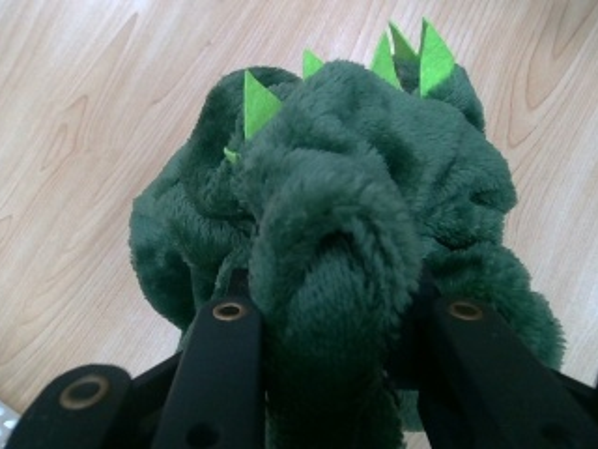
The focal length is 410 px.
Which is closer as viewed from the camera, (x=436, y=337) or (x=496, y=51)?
(x=436, y=337)

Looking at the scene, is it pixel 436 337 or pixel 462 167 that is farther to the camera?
pixel 462 167

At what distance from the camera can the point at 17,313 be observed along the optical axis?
257 mm

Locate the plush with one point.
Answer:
[331,232]

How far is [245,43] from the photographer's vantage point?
28.1 centimetres

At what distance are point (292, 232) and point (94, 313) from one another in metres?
0.228

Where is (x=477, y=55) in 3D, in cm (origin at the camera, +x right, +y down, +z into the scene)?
(11.6, -11.0, 26.8)

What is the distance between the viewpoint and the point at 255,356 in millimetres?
63

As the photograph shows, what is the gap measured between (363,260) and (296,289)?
0.044 ft

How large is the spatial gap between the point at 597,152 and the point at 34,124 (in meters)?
0.372

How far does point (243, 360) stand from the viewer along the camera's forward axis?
0.062m

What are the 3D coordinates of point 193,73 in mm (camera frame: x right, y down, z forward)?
(-74, -105, 279)

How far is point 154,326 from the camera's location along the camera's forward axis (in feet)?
0.822

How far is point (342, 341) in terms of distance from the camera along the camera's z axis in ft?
0.236

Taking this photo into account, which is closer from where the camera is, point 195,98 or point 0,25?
point 195,98

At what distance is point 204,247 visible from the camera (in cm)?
12.2

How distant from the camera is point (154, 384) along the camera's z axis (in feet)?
0.225
